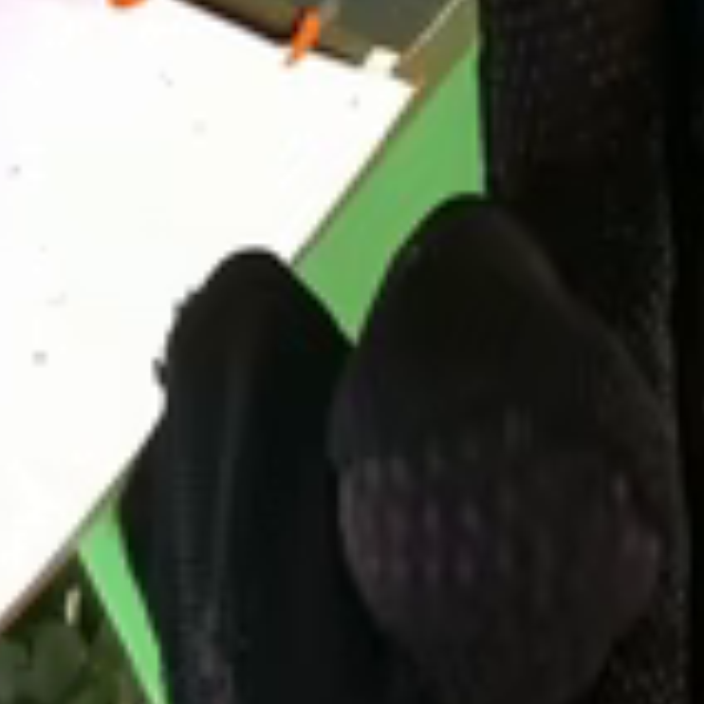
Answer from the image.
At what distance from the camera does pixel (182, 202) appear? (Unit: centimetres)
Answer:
22.3 centimeters
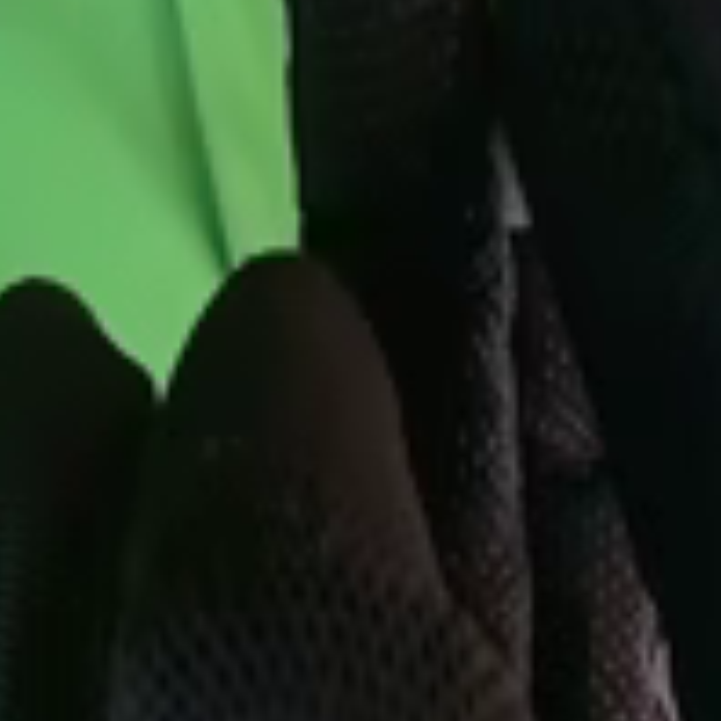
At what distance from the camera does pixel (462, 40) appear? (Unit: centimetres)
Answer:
8.0 centimeters
